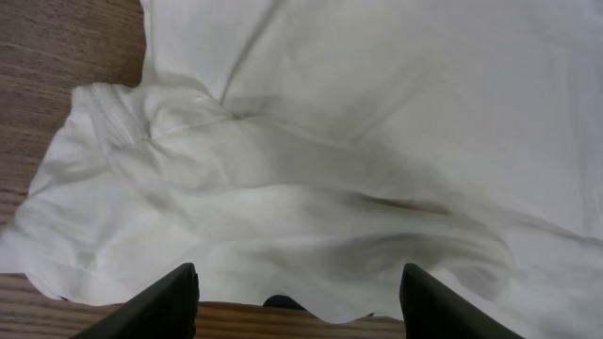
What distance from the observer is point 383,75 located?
0.606 feet

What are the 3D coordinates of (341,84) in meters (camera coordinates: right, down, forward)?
(0.023, -0.050, 0.178)

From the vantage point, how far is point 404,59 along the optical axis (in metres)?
0.19

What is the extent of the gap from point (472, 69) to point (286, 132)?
134 mm

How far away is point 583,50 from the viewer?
8.98 inches

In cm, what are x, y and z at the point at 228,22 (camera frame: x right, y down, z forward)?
(-3.7, -7.4, 15.2)

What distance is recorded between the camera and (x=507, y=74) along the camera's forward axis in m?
0.21

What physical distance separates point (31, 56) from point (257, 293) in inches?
6.63

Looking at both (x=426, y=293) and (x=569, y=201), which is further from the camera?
(x=569, y=201)

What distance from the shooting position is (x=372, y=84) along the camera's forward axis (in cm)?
18.3

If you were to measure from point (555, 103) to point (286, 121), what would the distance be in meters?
0.21

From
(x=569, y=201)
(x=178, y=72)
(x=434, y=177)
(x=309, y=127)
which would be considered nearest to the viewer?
(x=178, y=72)

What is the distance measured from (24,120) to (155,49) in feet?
0.22

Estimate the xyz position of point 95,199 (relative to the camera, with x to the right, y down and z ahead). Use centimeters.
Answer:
(-10.4, 1.5, 15.3)

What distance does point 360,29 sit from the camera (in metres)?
0.17

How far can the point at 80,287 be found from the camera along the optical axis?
0.16 m

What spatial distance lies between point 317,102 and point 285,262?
0.10m

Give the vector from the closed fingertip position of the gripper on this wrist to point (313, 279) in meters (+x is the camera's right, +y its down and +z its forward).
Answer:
(0.008, 0.038, 0.105)

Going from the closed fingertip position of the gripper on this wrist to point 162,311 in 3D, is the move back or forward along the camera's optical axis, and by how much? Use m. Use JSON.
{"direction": "back", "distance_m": 0.023}

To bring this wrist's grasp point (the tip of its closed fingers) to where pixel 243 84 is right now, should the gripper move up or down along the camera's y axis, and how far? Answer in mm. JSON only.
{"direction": "up", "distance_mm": 79}

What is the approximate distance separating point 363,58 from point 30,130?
17.1 centimetres

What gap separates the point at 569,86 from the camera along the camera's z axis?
233 mm

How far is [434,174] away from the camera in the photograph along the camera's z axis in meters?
0.21

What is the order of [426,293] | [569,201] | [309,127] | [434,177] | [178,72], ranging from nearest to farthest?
1. [426,293]
2. [178,72]
3. [309,127]
4. [434,177]
5. [569,201]

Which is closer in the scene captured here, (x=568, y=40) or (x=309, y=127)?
(x=309, y=127)

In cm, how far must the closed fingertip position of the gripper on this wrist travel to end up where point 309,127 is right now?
10.2

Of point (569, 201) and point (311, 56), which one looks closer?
point (311, 56)
